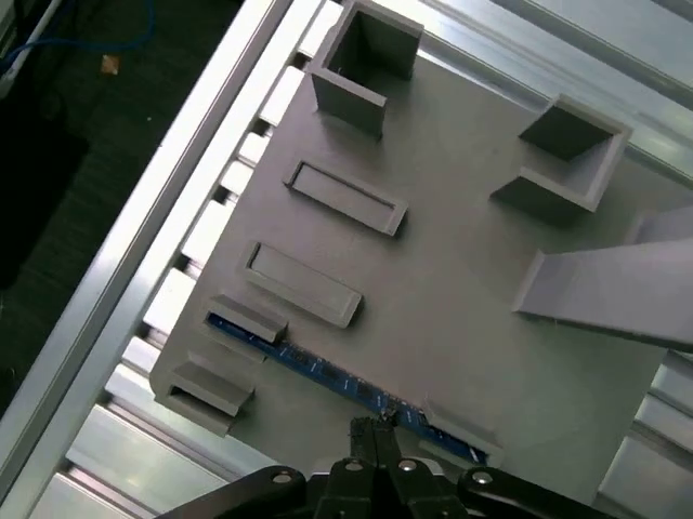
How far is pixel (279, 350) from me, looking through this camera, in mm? 186 millimetres
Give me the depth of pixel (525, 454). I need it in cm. 20.3 centimetres
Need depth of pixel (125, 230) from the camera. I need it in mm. 215 millimetres
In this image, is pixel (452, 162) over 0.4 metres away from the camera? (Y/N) N
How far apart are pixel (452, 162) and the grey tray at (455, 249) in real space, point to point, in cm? 4.2 centimetres
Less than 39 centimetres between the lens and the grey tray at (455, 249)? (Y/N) Y
